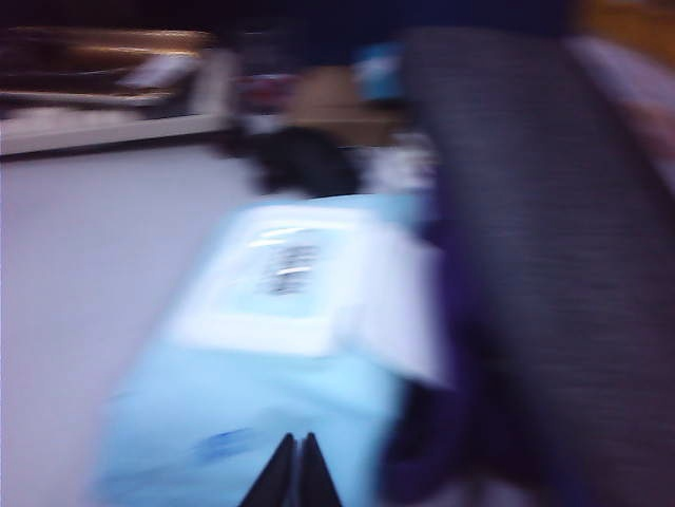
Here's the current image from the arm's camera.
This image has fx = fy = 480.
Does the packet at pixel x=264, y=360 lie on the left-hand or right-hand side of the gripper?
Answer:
left
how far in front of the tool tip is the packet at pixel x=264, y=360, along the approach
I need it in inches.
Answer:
approximately 3.2 in
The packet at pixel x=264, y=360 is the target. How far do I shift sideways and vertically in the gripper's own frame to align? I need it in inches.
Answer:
left 1.0 in, then down 2.3 in
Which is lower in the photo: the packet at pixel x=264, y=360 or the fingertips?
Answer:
the fingertips
